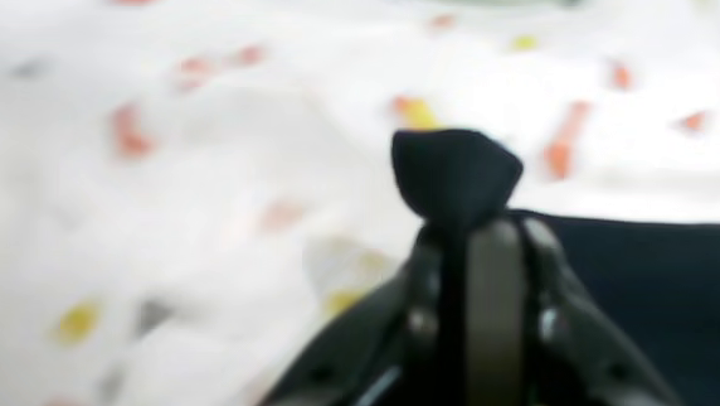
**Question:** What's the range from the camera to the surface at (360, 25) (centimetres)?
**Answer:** Close to 17 cm.

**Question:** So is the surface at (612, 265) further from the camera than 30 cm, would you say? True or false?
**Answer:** False.

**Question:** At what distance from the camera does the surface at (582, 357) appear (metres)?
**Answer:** About 0.08 m from the camera.

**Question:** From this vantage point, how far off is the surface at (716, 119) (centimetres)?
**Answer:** The depth is 15 cm.

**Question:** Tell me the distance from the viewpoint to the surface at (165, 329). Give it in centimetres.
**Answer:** 15 cm or so.

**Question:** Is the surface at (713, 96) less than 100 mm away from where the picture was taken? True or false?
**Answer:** False.

